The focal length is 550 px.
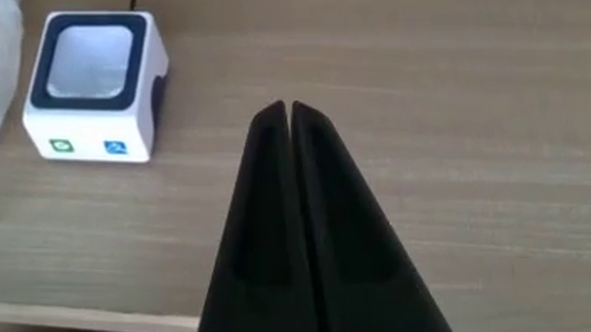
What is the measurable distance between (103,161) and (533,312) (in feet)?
1.125

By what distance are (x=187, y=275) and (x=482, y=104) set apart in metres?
0.284

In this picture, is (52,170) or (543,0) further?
(543,0)

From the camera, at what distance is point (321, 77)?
49.0 cm

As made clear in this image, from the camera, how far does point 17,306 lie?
385mm

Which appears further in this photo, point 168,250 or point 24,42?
point 24,42

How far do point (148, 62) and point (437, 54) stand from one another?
0.257m

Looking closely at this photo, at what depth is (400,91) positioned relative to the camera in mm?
487

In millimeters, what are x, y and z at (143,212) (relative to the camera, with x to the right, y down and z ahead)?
(-119, 36, 420)

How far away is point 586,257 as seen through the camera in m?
0.429

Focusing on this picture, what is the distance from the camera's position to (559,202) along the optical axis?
0.446m

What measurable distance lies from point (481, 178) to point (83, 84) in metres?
0.320

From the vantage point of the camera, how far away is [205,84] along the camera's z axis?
0.483m

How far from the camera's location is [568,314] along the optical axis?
41.0 centimetres

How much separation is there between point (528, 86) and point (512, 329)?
0.211m

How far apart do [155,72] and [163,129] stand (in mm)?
49

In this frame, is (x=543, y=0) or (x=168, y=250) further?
(x=543, y=0)

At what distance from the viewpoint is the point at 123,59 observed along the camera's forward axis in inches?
16.76

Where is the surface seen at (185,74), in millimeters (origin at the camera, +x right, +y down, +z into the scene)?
(-100, -83, 488)

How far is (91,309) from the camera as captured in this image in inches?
15.15

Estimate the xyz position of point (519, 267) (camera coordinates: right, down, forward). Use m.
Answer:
(0.162, 0.074, 0.421)
